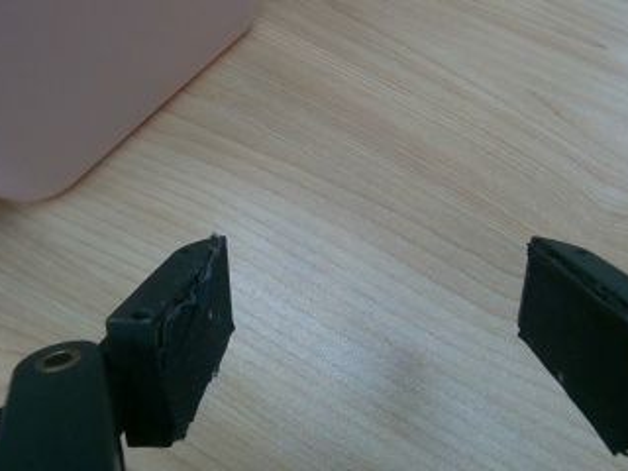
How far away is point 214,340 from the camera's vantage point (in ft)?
0.289

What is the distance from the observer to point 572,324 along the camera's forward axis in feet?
0.252

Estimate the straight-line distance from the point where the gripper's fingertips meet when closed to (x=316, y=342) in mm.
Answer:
49

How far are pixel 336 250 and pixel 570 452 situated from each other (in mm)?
103

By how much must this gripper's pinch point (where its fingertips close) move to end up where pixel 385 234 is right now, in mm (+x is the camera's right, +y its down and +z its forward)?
(13, -7, 54)

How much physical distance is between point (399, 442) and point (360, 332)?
37 mm

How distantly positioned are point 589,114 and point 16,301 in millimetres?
252

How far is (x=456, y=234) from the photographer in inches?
6.57

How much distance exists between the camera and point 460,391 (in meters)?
0.141

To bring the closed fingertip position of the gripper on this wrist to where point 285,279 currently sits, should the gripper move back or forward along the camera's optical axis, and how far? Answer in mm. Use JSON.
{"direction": "forward", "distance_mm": 45}

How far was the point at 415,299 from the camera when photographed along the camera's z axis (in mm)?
155

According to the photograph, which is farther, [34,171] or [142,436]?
[34,171]

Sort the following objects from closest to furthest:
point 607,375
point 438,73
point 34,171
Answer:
point 607,375 → point 34,171 → point 438,73

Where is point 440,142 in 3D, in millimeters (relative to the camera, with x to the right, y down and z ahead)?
(57, -42, 187)

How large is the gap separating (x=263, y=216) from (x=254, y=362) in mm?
55

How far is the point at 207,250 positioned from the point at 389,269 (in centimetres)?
8.7

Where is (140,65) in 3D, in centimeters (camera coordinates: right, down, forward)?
(-6.6, -6.5, 16.7)

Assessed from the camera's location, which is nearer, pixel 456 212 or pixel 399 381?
pixel 399 381

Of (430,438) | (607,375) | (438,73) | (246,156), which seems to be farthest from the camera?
(438,73)

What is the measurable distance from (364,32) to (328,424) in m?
0.184

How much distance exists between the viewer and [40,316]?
0.488ft

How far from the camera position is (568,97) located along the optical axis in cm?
20.1

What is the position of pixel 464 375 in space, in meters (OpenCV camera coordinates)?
(0.052, 0.048, 0.143)

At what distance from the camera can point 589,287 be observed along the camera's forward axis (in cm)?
7.3

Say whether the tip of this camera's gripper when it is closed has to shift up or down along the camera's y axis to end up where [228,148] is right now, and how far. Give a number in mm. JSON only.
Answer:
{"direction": "up", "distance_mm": 43}

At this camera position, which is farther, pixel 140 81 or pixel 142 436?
pixel 140 81

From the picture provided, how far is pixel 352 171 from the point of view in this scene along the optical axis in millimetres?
178
